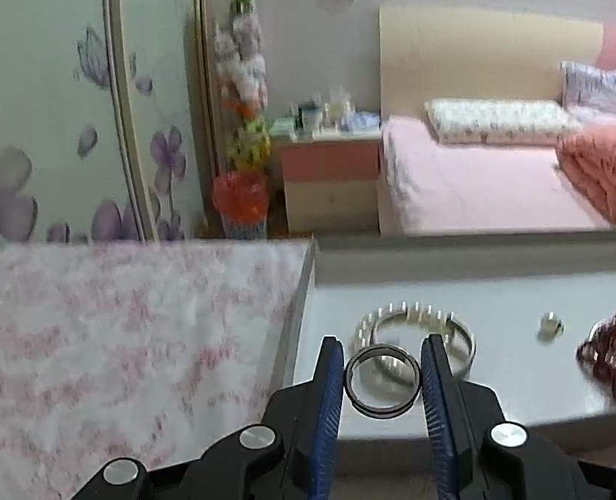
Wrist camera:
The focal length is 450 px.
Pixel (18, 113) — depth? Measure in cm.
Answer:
Close to 92 centimetres.
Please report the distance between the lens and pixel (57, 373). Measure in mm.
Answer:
Looks like 289 millimetres.
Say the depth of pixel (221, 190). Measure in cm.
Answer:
Roughly 201 centimetres from the viewpoint.
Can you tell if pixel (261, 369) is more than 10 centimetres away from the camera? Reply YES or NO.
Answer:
YES
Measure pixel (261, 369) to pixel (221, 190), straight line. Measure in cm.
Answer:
Approximately 180 centimetres.
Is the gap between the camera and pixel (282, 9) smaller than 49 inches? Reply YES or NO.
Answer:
NO
